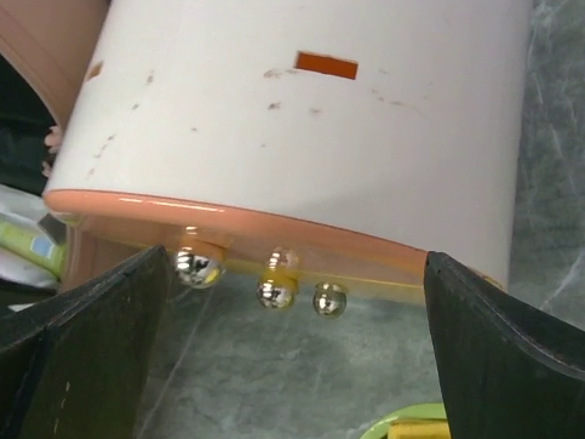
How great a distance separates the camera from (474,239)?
201 mm

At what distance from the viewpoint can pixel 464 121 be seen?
7.86 inches

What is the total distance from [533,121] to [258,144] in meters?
0.281

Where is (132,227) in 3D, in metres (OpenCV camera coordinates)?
(-0.065, 0.003, 0.218)

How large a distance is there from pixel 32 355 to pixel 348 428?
1.130 feet

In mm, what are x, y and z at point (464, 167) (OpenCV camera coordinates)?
(66, -20, 198)

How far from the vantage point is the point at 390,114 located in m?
0.186

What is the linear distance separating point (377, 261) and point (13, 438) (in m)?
0.129

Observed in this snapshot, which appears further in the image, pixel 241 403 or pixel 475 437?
pixel 241 403

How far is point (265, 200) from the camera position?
0.581ft

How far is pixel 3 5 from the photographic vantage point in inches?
12.01

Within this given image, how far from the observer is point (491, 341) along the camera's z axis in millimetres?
92

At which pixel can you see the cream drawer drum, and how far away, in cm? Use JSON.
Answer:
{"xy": [311, 89], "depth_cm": 18.4}

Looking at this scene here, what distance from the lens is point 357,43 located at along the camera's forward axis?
0.615ft

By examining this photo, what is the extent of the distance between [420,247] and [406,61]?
6.9 centimetres

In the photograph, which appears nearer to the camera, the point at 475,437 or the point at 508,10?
the point at 475,437

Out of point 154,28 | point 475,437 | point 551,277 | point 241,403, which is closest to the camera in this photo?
point 475,437

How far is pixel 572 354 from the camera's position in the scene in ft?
0.243
